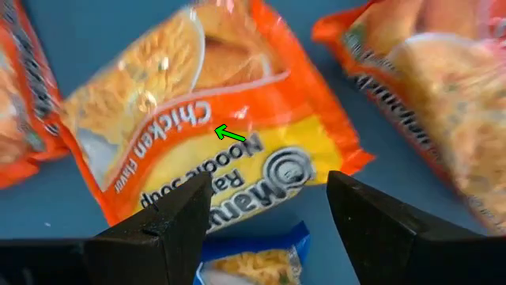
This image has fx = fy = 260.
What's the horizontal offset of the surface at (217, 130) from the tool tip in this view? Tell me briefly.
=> Approximately 0.025 m left.
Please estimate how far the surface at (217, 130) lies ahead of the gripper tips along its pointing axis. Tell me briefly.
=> Approximately 0.013 m.
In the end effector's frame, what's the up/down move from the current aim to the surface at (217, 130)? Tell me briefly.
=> About 0.020 m up.
